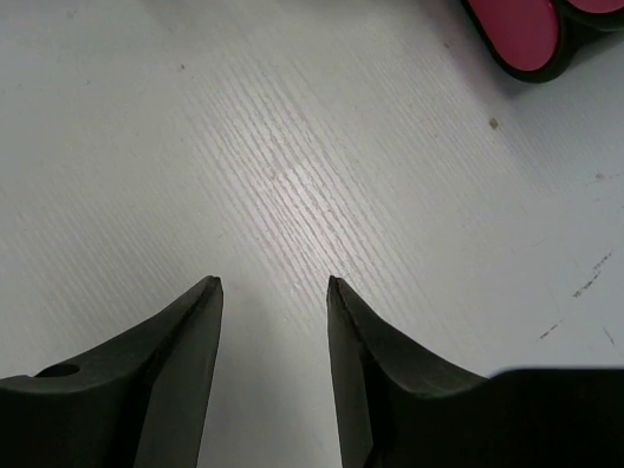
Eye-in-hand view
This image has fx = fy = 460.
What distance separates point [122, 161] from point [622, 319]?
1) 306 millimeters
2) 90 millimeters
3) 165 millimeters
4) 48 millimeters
1
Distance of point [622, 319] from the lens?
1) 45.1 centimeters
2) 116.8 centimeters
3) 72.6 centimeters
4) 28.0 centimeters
4
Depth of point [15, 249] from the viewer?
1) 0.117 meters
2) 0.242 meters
2
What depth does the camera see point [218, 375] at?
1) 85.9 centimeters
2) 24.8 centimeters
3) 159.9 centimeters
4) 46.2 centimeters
2
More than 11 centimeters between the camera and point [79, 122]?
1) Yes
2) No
1
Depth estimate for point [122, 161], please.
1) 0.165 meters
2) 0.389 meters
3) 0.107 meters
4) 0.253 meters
4
